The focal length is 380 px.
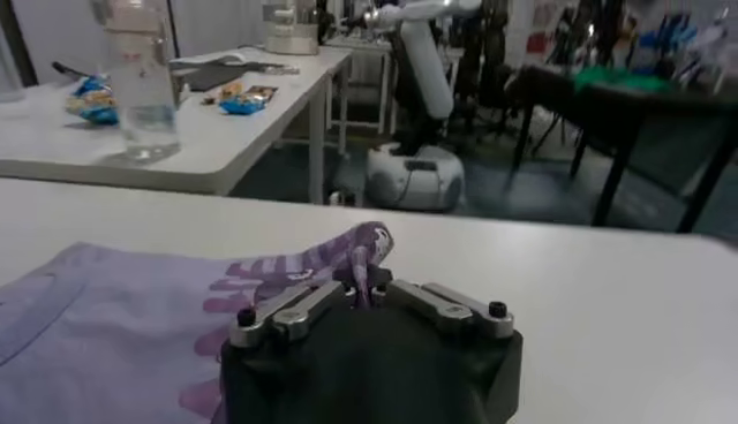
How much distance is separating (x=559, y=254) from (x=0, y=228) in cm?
51.7

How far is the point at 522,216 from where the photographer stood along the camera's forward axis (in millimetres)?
2264

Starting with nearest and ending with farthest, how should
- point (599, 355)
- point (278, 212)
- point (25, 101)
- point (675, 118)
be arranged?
point (599, 355) → point (278, 212) → point (25, 101) → point (675, 118)

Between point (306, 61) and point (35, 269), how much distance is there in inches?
61.01

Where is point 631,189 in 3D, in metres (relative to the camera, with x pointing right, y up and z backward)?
(1.852, 0.192, -2.720)

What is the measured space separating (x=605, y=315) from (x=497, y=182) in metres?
2.536

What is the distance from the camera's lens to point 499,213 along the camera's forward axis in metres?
2.258

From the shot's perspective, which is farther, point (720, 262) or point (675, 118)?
point (675, 118)

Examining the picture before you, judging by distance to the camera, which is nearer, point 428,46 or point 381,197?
point 428,46

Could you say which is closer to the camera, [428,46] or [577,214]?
[428,46]

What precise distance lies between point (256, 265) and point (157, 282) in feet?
0.237

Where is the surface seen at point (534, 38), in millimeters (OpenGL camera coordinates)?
(1917, 2111, -4510)

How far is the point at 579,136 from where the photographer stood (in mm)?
3689

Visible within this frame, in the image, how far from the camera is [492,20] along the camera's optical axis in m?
3.274

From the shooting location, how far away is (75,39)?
1821 millimetres

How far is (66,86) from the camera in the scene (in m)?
0.883

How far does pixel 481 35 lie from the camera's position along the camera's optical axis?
131.72 inches

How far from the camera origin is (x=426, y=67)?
189.5 centimetres

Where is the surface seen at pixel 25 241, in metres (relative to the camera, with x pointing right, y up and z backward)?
(-0.299, -0.022, -0.327)

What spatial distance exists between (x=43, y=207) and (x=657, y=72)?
6581mm

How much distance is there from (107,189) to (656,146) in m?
2.310

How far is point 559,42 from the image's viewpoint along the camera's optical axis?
14.853 ft

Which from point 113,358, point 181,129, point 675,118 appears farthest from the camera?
point 675,118
